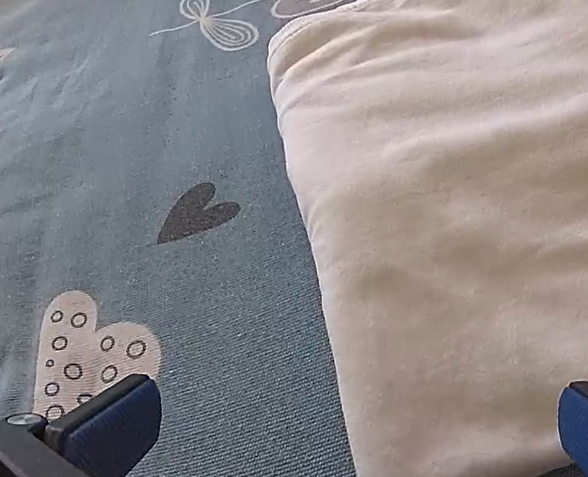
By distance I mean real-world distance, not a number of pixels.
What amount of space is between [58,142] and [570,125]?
311mm

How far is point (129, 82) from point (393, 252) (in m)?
0.278

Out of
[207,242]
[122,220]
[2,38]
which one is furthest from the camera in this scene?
[2,38]

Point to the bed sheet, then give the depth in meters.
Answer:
(50, 168), 0.371 meters

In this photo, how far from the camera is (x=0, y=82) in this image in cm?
50.1

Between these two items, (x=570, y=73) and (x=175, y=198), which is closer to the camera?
(x=570, y=73)

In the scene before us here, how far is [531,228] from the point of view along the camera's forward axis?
199 mm

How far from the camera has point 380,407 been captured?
0.591ft

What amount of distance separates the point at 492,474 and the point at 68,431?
11.8 centimetres

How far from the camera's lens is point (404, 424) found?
6.87 inches

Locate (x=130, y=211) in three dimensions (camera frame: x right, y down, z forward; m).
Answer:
(-0.085, -0.014, 0.315)

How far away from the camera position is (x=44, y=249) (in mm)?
320

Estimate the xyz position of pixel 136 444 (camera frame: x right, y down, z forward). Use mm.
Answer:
(-32, 41, 118)

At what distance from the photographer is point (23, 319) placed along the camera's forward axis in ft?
0.962

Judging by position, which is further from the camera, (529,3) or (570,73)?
(529,3)

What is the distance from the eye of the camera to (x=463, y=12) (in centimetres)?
28.6

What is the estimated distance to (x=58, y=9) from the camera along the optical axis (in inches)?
22.54

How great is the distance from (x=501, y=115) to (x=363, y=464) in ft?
0.462
